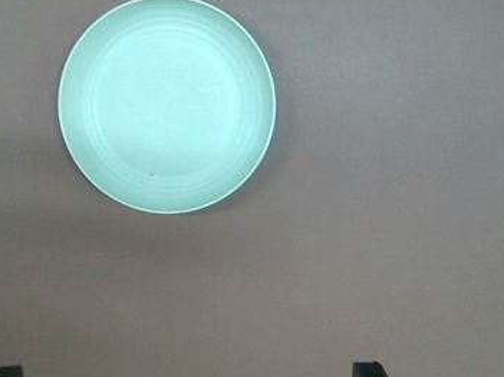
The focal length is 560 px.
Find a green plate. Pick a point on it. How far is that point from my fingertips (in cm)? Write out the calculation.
Where the fingertips would meet: pixel (189, 374), depth ~ 16.4 cm
Green plate: pixel (167, 103), depth ~ 59.4 cm
Forward = object depth - fingertip depth = 59.4 - 16.4 = 43.0 cm
Right of the fingertips ~ -5.2 cm
Down from the fingertips ~ -13.3 cm
Total distance = sqrt(forward**2 + right**2 + down**2) = sqrt(43.0**2 + (-5.2)**2 + (-13.3)**2) = 45.3 cm
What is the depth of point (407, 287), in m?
0.62
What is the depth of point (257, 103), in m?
0.59
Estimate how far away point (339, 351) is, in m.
0.64
